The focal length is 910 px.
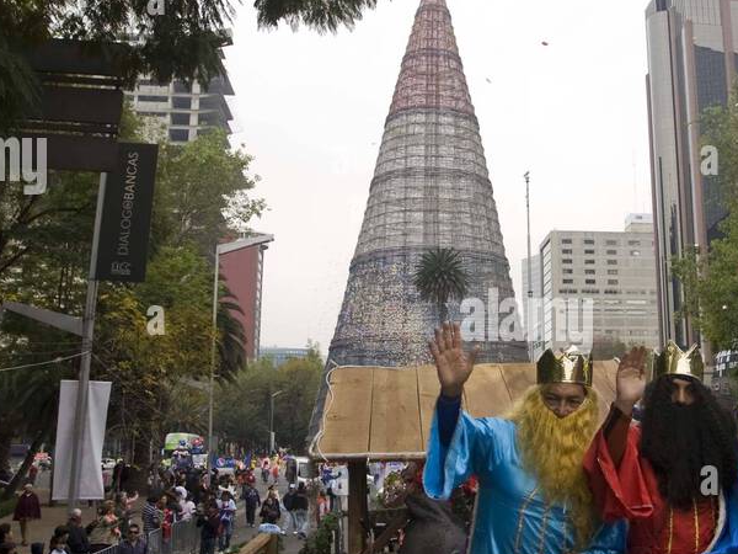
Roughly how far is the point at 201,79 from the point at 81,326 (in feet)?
20.8

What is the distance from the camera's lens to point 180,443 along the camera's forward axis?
60722mm

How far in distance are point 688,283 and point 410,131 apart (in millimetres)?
16982

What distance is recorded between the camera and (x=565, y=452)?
11.6ft

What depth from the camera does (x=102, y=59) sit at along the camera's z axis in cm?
847

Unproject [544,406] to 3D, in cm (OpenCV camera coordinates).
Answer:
(72, 53, 366)

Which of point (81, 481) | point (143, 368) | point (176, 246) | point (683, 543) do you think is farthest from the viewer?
point (176, 246)

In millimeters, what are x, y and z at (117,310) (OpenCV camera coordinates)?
(-7055, 1083, 27827)

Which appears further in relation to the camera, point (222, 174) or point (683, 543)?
point (222, 174)

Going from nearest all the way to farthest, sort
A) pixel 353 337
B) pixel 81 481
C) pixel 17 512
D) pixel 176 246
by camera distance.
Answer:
pixel 81 481 < pixel 17 512 < pixel 176 246 < pixel 353 337

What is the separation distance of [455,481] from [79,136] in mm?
6936

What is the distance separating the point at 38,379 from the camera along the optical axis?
114ft

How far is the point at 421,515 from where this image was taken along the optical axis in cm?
695

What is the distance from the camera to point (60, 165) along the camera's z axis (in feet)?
31.6

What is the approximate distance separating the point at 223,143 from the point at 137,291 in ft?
34.7

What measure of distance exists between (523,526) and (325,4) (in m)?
6.17

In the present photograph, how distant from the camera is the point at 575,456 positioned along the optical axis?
352 cm

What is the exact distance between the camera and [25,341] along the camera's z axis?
32194 millimetres

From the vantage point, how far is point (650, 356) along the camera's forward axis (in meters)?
3.69

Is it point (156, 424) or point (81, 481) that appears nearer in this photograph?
point (81, 481)

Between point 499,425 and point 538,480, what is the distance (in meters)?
0.27

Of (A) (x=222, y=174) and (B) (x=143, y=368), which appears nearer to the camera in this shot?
(B) (x=143, y=368)

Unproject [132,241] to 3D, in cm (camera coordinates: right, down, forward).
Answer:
(-342, -46, 1447)
